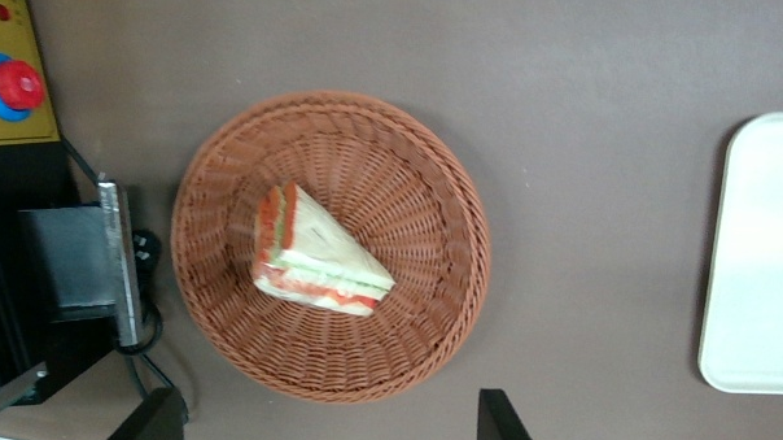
From the hand camera, give the basket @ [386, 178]'s vertical offset from the gripper centerline. Report lengths in millimeters. Return JSON. Count down as positive. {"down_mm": -51}
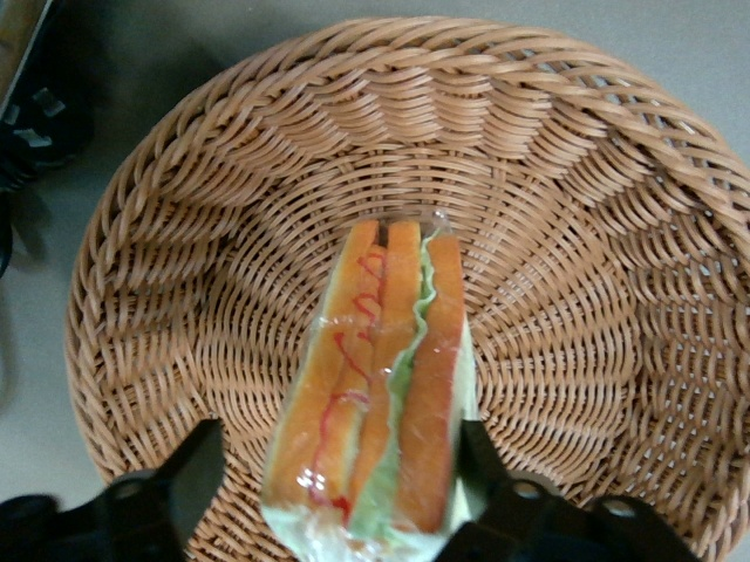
From the hand camera, give the basket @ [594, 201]'s vertical offset from the gripper centerline. Report lengths in millimeters. Return JSON. Count down as positive. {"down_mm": -83}
